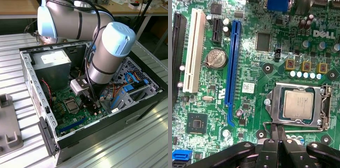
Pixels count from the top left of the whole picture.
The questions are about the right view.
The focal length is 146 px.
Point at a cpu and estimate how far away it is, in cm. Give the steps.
Position in the image: (299, 103)
Opposite edges: (296, 119), (299, 91)
Size in the image = √((299 - 296)² + (119 - 91)²) = 28 px
True size ≈ 3.0 cm
Depth = focal length × true size / size in the image = 146 × 3.0 / 28 = 15.6 cm
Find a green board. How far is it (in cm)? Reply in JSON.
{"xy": [249, 101], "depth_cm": 16.4}
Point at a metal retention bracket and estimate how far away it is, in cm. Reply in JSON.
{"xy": [274, 101], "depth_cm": 16.2}
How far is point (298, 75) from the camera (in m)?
0.160
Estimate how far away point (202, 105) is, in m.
0.161
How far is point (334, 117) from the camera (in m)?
0.169
